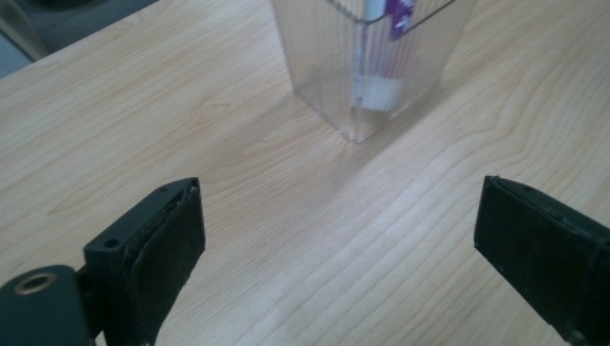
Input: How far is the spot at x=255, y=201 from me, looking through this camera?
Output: About 0.221 meters from the camera.
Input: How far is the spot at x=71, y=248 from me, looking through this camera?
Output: About 0.215 meters from the camera.
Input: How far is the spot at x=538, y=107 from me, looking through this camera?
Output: About 0.238 meters from the camera.
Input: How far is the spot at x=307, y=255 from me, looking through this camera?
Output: About 0.199 meters from the camera.
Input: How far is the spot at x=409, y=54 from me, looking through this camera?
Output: About 0.197 meters from the camera.
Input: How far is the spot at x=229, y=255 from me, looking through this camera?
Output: About 0.203 meters from the camera.
